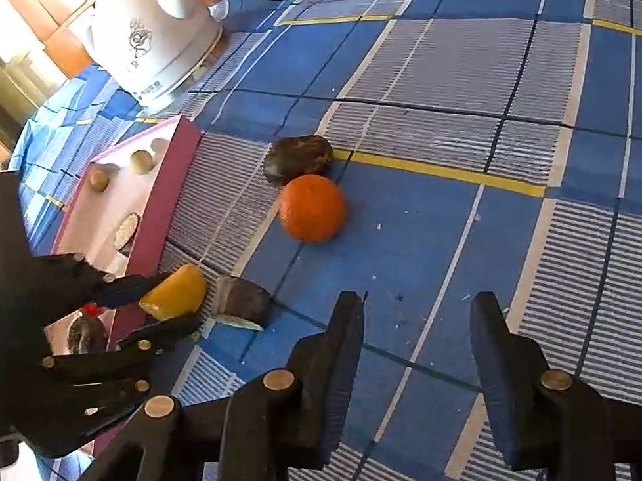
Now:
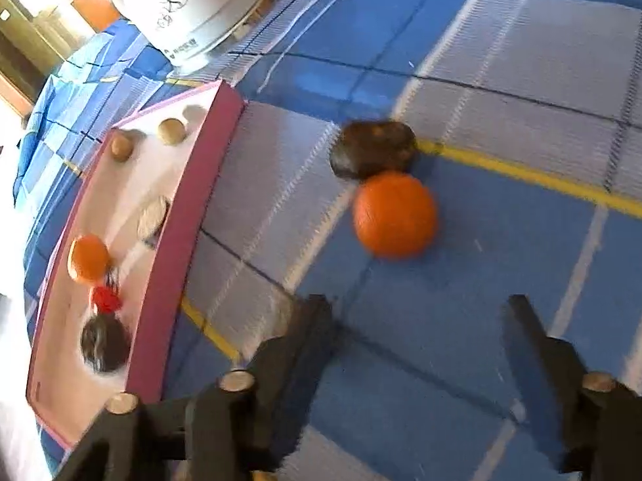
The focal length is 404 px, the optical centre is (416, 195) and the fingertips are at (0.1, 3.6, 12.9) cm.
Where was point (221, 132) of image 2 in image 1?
[182, 159]
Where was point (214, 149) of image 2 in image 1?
[177, 174]
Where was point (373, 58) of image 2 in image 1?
[304, 87]
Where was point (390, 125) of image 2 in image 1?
[310, 138]
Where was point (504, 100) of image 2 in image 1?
[406, 111]
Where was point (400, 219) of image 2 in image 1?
[313, 210]
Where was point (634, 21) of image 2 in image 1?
[525, 31]
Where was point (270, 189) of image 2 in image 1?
[222, 202]
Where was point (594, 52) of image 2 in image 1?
[486, 62]
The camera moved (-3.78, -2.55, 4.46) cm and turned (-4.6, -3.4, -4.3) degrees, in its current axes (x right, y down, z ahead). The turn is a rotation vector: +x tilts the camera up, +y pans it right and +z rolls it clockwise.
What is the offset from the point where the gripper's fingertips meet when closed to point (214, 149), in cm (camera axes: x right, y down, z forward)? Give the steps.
In image 1: (177, 174)
Lens distortion: too large to triangulate
Depth: about 27.1 cm
Right of the camera: about -14.9 cm
Down from the camera: about -3.4 cm
Offset = (right, down, depth) - fingertips = (-14.9, -3.4, 27.1) - (0.1, 3.6, 12.9) = (-15.0, -7.0, 14.2) cm
If I closed now, would that point be between the fingertips? no
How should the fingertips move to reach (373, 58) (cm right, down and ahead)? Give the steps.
In image 1: (304, 87)
Lens distortion: too large to triangulate
Depth: about 28.6 cm
Right of the camera: about -3.2 cm
Down from the camera: about -10.1 cm
Offset = (right, down, depth) - fingertips = (-3.2, -10.1, 28.6) - (0.1, 3.6, 12.9) = (-3.3, -13.7, 15.7) cm
If I closed now, would that point be between the fingertips? no
